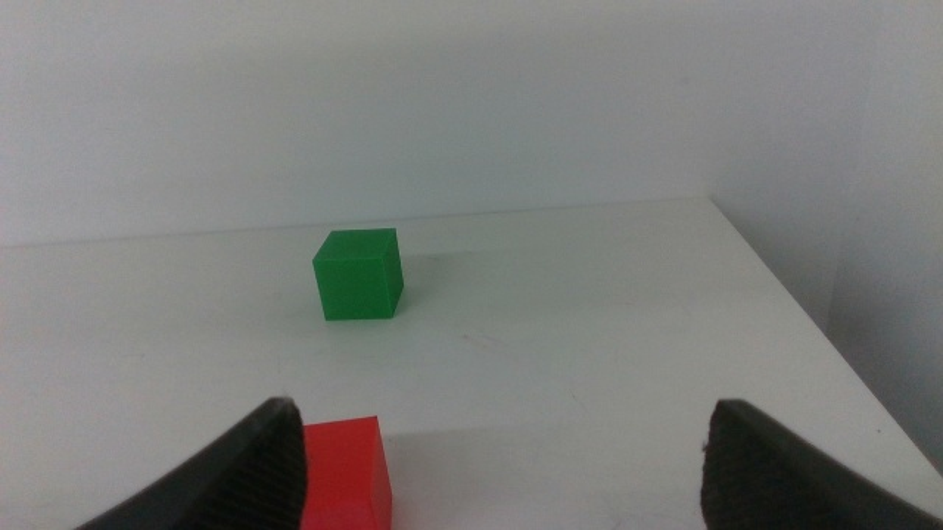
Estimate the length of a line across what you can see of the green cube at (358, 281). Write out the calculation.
Physical size ≈ 7.0 cm
Edges: (356, 229), (360, 320)
Size in the image = √((360 - 356)² + (320 - 229)²) = 91 px
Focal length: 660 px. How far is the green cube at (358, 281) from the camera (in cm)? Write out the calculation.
Depth = focal length · physical size / size in the image = 660 · 7.0 / 91 = 50.8 cm
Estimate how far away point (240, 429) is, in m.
0.101
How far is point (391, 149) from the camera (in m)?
0.624
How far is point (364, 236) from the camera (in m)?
0.499
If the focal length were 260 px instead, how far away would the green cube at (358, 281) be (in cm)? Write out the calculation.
Depth = focal length · physical size / size in the image = 260 · 7.0 / 91 = 20.0 cm
